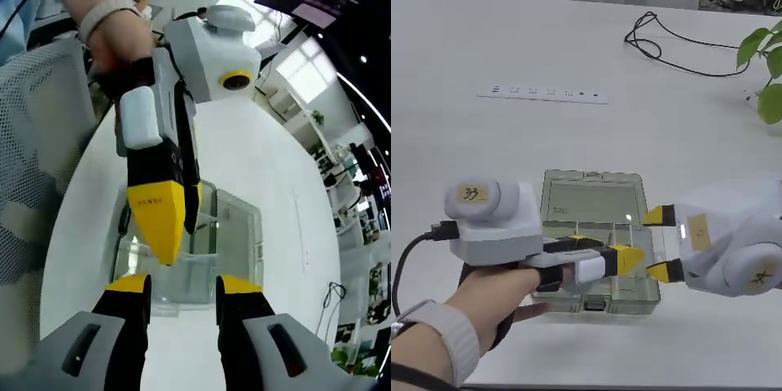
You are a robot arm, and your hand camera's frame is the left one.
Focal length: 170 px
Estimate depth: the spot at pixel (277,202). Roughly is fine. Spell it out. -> forty-three centimetres
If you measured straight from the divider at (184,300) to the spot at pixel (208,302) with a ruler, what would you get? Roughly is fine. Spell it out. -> three centimetres
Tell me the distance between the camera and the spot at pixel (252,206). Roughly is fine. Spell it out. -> thirty centimetres
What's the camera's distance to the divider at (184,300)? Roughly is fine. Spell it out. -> sixteen centimetres
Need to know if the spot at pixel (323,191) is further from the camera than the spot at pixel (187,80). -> yes
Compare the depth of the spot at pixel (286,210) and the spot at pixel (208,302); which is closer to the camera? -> the spot at pixel (208,302)
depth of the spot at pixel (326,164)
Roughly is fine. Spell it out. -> two hundred ninety-nine centimetres
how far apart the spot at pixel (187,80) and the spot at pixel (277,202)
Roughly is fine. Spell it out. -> forty centimetres
